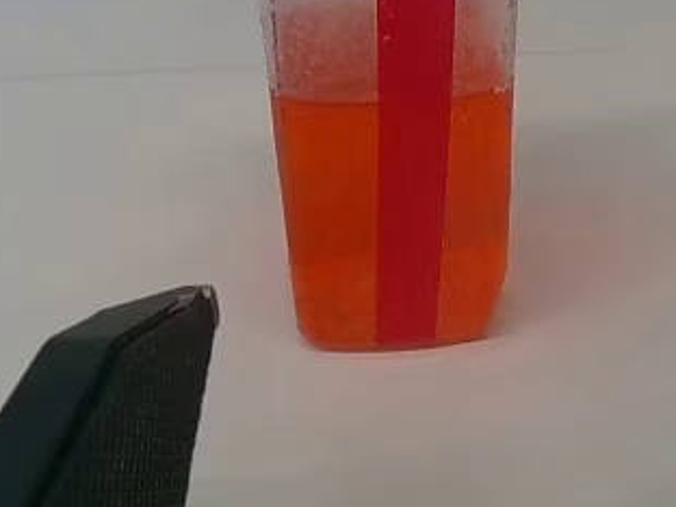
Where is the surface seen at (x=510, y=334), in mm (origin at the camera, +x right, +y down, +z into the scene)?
(34, 16, 167)

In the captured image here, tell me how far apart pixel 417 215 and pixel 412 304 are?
0.73 inches

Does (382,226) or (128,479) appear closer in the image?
(128,479)

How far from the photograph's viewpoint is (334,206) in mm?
153

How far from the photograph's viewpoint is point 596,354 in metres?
0.161

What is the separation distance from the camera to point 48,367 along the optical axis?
78 mm

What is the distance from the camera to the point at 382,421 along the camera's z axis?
152 millimetres

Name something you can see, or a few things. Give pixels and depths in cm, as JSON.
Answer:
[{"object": "orange-red drink", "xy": [386, 219], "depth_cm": 15.3}]

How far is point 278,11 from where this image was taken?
0.453ft

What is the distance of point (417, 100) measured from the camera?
0.468 feet

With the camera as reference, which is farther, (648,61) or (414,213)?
(648,61)

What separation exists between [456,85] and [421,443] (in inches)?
2.41

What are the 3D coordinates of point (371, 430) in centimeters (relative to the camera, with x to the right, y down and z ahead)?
(0.6, 3.1, 15.0)

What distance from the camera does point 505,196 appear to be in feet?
0.507

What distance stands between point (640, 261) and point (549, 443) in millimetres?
57

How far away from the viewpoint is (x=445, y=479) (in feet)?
0.459

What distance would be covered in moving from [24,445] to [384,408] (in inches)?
3.64

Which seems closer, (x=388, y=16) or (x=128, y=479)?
(x=128, y=479)
